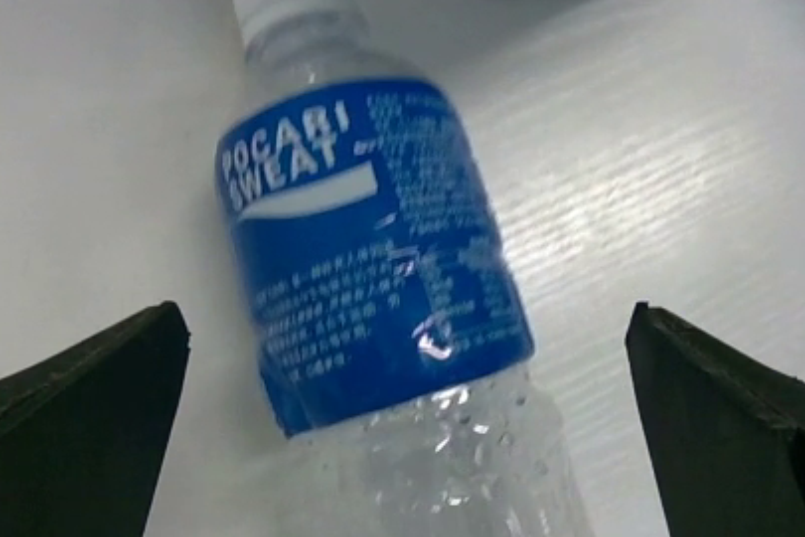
[INFO] end effector tip to the blue label @ (380, 287) distance (meters): 0.009
